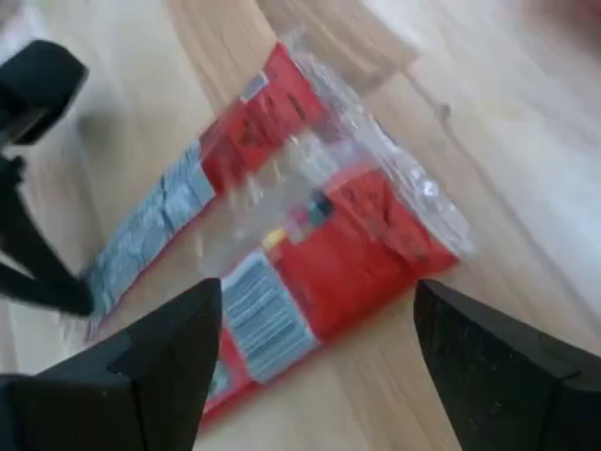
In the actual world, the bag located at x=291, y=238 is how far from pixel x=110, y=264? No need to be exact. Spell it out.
Ten centimetres

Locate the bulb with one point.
Not in this picture

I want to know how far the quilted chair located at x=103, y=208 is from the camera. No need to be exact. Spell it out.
Quilted chair not found

